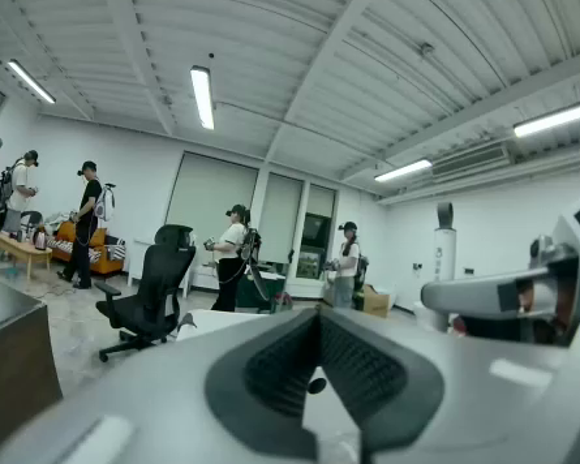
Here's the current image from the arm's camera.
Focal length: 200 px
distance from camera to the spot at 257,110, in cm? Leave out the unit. 242.5
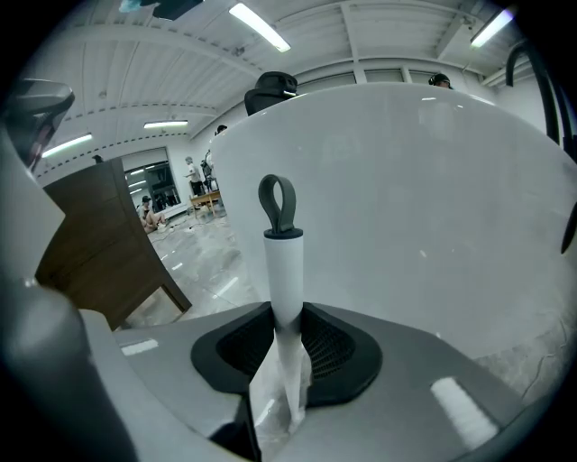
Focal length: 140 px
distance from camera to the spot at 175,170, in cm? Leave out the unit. 352.1
